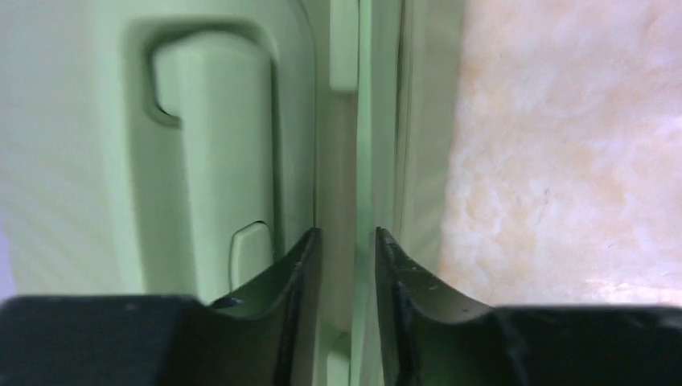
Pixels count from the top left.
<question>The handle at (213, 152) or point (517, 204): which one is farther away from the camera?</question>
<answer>Point (517, 204), it's more distant.</answer>
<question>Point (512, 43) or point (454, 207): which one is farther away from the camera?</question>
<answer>Point (454, 207), it's more distant.</answer>
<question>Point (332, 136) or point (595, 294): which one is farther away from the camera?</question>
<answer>Point (595, 294), it's more distant.</answer>
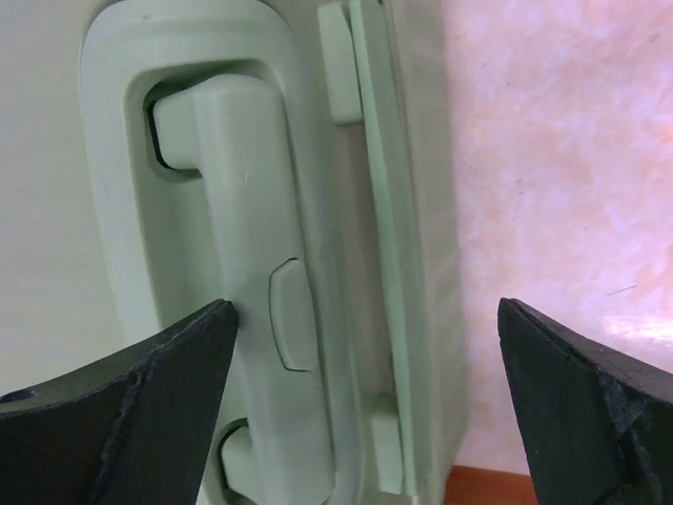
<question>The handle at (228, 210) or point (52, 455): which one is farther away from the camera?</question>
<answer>The handle at (228, 210), it's more distant.</answer>
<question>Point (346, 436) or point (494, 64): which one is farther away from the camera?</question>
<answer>Point (494, 64), it's more distant.</answer>
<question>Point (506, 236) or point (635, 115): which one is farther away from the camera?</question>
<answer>Point (506, 236), it's more distant.</answer>
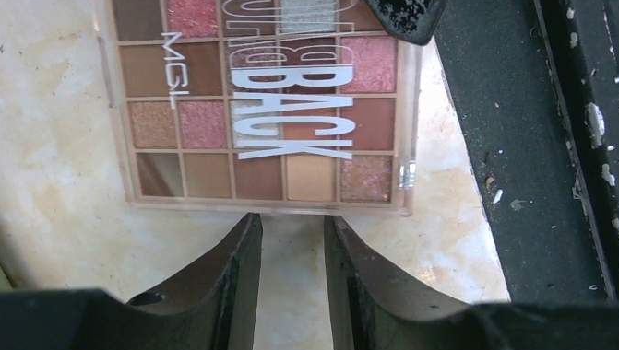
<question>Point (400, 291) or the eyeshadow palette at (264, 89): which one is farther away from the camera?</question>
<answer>The eyeshadow palette at (264, 89), it's more distant.</answer>
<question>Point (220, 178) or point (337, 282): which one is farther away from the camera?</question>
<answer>Point (220, 178), it's more distant.</answer>
